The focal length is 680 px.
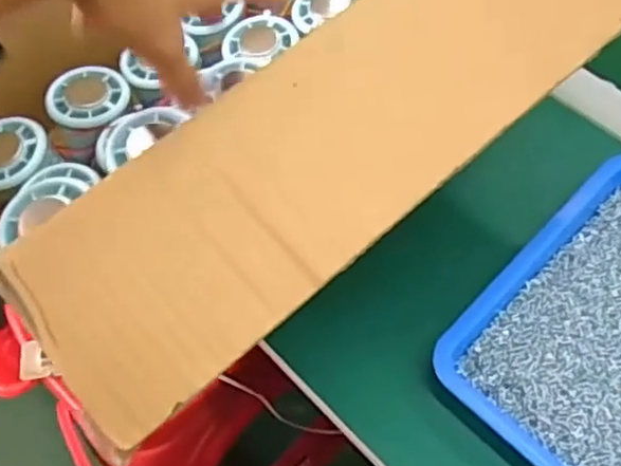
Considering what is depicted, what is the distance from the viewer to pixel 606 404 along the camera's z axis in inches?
15.96

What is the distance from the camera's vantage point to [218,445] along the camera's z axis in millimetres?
789

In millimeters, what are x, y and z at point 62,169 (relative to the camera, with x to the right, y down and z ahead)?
(-163, -42, 451)

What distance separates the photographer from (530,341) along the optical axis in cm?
42.5

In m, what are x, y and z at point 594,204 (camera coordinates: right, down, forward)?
(0.198, -0.020, 0.474)

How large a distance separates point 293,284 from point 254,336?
0.091 feet

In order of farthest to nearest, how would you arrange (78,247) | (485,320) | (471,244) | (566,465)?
(471,244) → (485,320) → (566,465) → (78,247)

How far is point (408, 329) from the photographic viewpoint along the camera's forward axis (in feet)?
1.57

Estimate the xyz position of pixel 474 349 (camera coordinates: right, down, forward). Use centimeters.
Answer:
(10.2, 7.2, 42.6)

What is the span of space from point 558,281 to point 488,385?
8.6 cm

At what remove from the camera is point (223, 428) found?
0.77 m

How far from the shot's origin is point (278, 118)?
321 millimetres

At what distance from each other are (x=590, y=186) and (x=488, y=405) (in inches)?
6.92

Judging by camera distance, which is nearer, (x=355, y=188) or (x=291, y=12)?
(x=355, y=188)

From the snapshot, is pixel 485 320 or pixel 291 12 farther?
pixel 291 12

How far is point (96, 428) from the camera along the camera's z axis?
0.899 feet

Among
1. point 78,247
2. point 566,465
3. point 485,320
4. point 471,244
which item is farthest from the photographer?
point 471,244

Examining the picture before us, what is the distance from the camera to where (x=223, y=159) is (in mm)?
310

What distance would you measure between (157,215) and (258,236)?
46 millimetres

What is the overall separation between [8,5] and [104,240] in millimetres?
103

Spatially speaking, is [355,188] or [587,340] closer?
[355,188]

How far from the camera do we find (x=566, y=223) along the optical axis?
0.46 metres

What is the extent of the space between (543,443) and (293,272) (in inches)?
7.89
